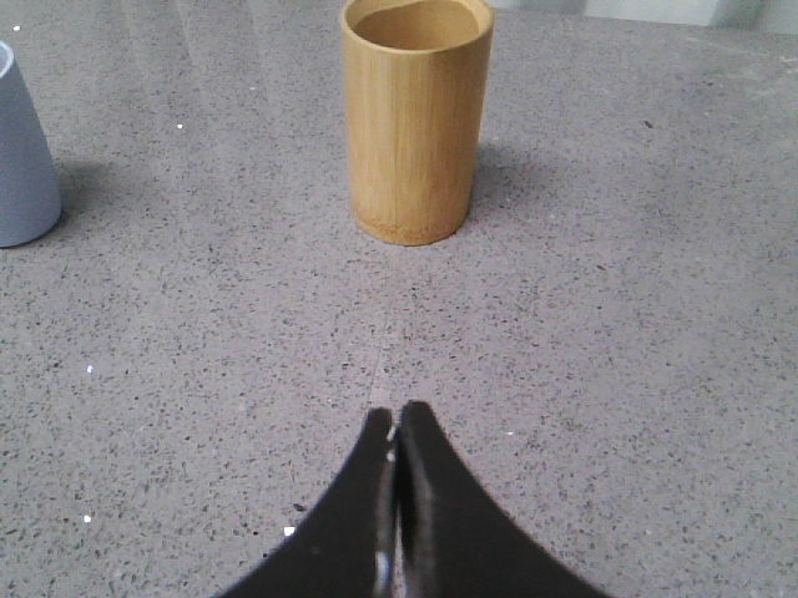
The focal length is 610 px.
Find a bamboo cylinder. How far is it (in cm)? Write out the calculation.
Pixel: (415, 118)
Endpoints: (346, 123), (480, 123)
Size in the image = 480 - 346 = 134 px
Actual size: about 7.6 cm
Depth = focal length * actual size / size in the image = 610 * 7.6 / 134 = 34.6 cm
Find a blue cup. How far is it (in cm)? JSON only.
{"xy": [21, 151], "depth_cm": 34.7}
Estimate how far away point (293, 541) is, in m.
0.07
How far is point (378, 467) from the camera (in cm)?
8.9
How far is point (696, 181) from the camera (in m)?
0.44
